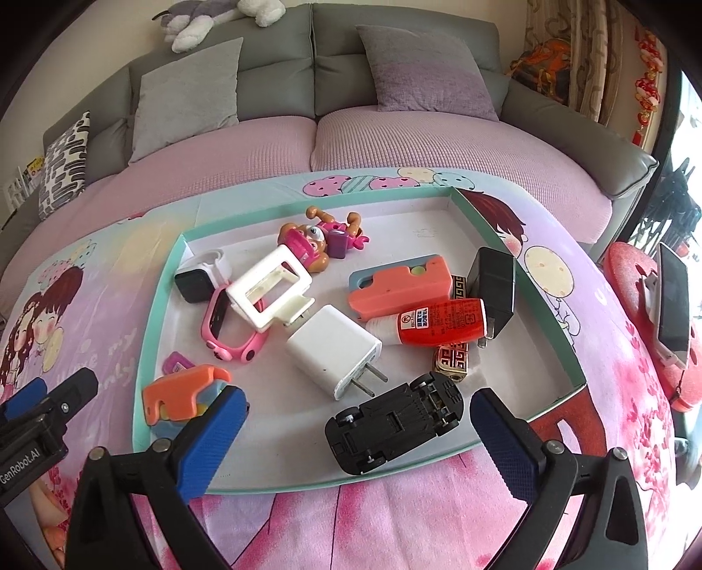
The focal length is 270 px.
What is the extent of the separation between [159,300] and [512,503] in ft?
0.96

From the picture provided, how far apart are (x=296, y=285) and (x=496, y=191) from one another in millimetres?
302

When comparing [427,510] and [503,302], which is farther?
[503,302]

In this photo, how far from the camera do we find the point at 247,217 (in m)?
0.23

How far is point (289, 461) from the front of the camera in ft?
0.45

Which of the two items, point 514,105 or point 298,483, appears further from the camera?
point 514,105

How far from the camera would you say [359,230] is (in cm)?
23.2

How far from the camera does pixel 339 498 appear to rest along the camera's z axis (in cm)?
12.4

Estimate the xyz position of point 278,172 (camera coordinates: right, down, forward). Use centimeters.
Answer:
(-13.1, -23.4, 40.3)

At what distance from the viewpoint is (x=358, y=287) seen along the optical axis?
0.608ft

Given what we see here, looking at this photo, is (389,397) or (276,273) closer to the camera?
(389,397)

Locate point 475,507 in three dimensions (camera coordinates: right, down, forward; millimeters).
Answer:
(69, 114, 113)

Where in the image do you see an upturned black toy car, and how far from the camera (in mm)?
(395, 421), 128 mm

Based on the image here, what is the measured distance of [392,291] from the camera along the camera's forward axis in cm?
17.0

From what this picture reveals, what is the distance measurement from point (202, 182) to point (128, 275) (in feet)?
0.77

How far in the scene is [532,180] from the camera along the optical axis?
1.367 ft

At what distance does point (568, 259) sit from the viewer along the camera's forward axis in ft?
0.73

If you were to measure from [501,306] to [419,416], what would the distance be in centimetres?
8.4
